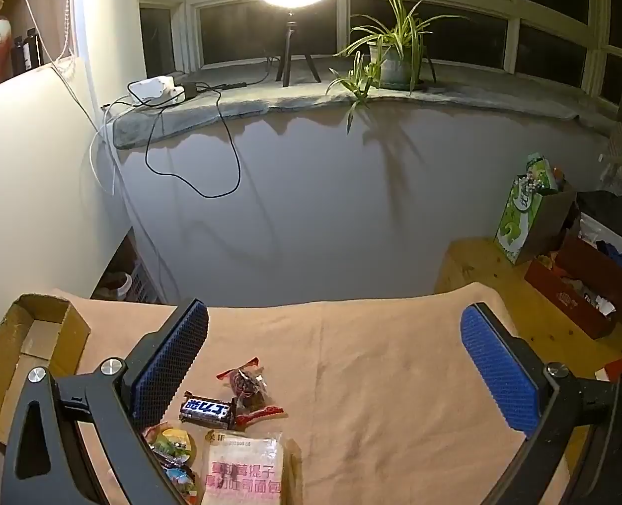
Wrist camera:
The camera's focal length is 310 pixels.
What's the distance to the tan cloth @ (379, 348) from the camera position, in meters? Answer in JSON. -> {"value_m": 0.359}
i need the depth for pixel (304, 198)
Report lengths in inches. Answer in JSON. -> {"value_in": 30.0}
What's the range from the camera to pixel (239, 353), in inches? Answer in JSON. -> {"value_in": 14.5}
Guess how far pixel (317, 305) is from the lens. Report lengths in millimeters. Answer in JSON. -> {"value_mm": 420}
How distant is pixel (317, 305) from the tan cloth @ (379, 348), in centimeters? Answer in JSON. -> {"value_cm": 10.6}
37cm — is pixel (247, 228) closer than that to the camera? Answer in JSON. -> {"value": false}
